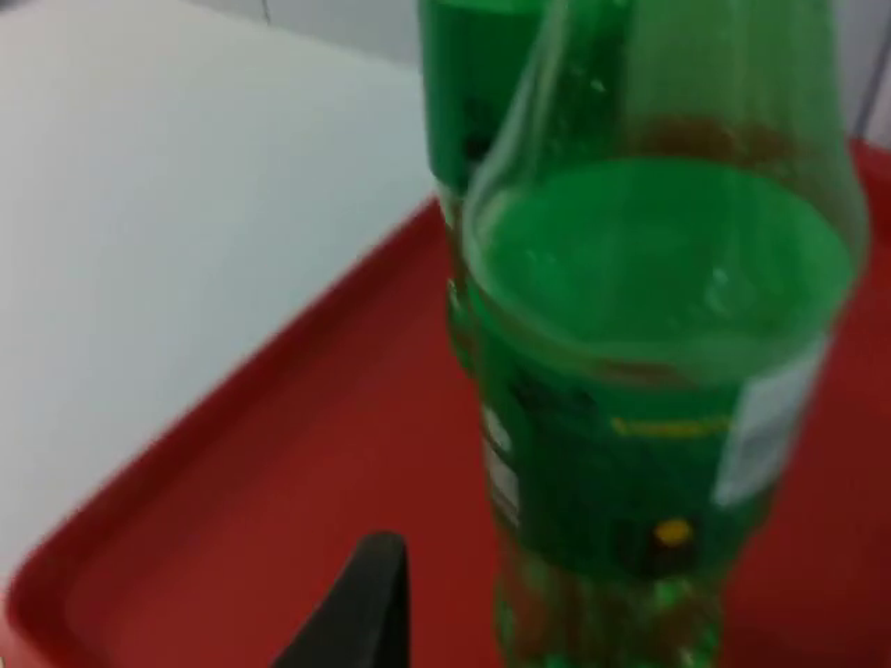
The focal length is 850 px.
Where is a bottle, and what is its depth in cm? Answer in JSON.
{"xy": [663, 240], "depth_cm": 13.3}
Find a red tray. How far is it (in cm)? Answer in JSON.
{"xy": [199, 560], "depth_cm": 28.4}
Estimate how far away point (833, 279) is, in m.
0.130
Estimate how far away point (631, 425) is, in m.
0.135
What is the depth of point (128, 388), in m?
0.346
